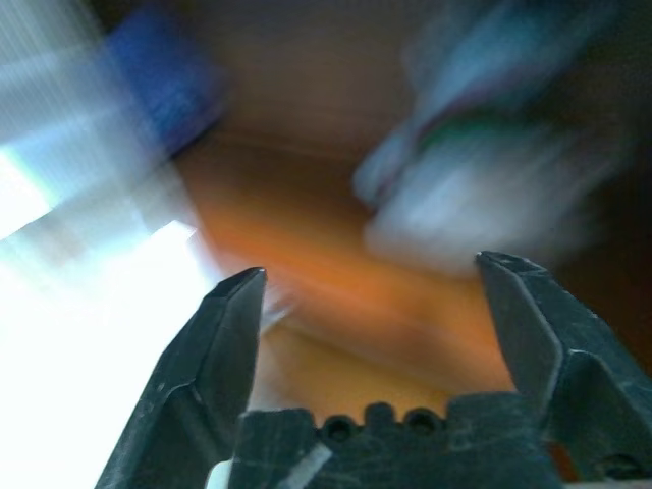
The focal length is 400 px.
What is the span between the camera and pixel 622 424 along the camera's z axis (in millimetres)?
60

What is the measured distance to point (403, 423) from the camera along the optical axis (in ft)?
0.209

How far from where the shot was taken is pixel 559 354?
67mm

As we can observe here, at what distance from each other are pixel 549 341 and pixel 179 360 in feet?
0.219

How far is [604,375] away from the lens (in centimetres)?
6.3

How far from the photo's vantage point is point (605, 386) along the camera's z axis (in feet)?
0.207

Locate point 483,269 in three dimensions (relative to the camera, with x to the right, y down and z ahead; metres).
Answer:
(0.043, 0.007, 0.106)

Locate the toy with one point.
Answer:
(488, 195)

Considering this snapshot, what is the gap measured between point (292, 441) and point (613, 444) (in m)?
0.050

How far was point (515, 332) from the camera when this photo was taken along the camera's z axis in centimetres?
8.4

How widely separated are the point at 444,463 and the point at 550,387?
27mm

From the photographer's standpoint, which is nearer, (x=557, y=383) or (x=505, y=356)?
(x=557, y=383)

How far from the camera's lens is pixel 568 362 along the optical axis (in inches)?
2.62

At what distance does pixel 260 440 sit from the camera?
6.2 centimetres

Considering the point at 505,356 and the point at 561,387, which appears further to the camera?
the point at 505,356

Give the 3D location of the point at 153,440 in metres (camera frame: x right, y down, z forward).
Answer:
(-0.026, 0.031, 0.062)

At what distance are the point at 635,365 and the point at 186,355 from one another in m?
0.076
